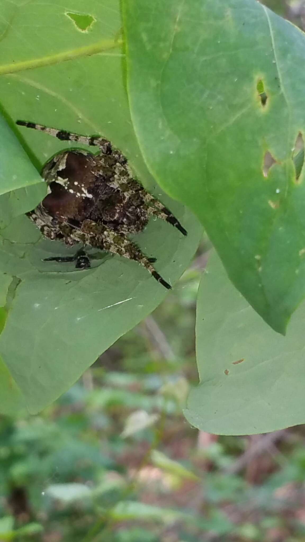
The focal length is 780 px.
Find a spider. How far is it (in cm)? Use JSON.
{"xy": [96, 201], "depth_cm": 13.8}
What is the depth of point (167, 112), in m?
0.082
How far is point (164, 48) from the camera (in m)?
0.082
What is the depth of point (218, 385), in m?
0.104
